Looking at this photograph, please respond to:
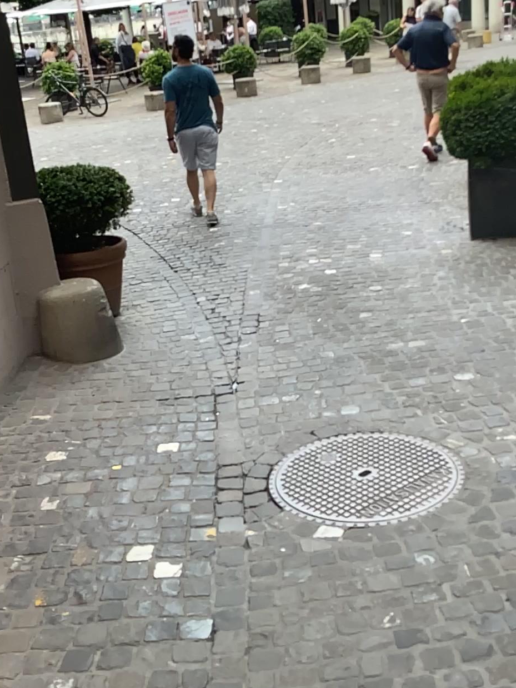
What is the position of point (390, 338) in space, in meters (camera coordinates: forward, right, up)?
(4.69, 0.70, 0.03)

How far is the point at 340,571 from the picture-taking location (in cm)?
282

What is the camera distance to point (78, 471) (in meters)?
3.61

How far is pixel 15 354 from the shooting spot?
4806 mm

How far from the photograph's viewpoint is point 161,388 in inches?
174

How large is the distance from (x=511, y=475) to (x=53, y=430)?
1.99 metres

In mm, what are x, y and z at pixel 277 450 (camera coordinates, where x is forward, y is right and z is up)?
(3667, 82, -435)

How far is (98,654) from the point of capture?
2555mm

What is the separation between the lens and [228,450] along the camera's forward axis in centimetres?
371

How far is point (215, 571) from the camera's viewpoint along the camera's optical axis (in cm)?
290

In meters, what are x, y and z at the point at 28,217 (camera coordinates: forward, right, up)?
(4.80, -1.26, 0.69)

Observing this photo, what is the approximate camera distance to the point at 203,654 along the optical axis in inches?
99.6

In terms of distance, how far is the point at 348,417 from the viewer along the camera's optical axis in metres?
3.88

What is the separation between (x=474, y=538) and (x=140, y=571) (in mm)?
1074
